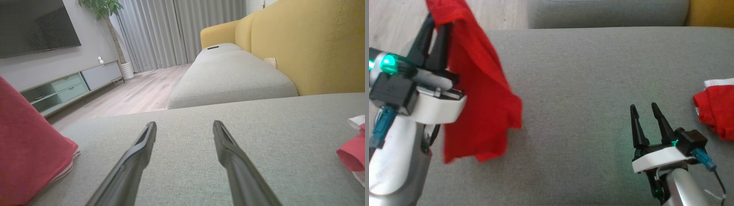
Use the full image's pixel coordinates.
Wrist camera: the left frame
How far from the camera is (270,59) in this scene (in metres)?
0.839

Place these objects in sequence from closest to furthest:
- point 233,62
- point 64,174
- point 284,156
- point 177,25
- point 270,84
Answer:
point 284,156, point 64,174, point 270,84, point 233,62, point 177,25

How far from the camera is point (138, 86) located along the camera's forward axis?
257.8cm

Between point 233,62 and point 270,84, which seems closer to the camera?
point 270,84

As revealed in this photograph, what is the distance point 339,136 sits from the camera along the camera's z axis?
210 mm

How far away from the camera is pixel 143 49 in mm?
3803

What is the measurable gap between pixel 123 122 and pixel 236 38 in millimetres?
2414

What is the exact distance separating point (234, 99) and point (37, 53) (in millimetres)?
2719

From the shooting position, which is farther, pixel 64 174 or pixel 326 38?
pixel 326 38

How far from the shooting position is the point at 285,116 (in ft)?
0.925

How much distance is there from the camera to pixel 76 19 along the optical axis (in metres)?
2.478

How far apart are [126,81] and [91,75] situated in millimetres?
944

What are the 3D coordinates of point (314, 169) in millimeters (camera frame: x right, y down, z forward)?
(171, 71, 174)

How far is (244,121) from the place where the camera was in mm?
294

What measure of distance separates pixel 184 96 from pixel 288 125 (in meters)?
0.445

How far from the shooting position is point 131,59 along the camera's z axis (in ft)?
13.154

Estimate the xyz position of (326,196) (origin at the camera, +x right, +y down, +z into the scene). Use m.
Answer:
(0.160, 0.091, 0.146)
